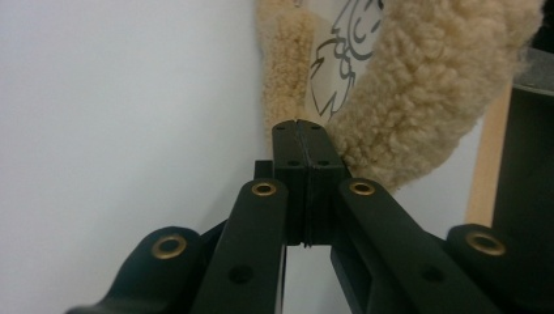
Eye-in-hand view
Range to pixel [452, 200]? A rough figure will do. Roughly 0.16 m from the viewpoint.
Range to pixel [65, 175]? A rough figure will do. Roughly 0.15 m from the viewpoint.
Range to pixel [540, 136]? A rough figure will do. Roughly 0.25 m from the viewpoint.
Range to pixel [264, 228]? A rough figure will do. Roughly 0.06 m from the viewpoint.
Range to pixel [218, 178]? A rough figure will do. Roughly 0.16 m from the viewpoint.
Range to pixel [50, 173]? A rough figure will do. Roughly 0.15 m from the viewpoint.
